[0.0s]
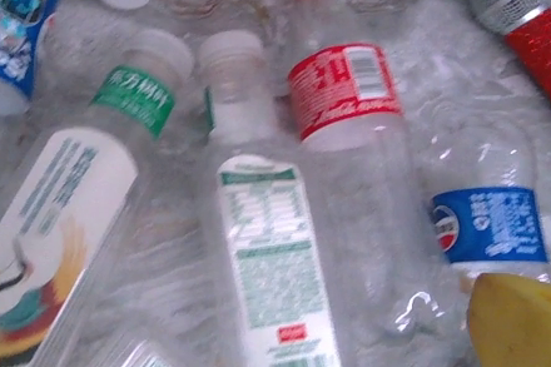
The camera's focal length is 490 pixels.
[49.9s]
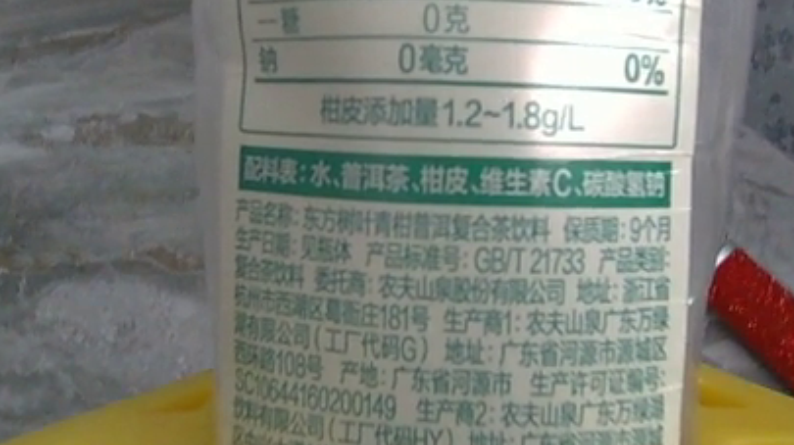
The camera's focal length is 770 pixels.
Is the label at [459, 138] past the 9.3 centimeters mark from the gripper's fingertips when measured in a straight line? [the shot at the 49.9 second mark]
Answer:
no
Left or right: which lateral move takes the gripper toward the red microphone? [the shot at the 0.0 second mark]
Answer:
right
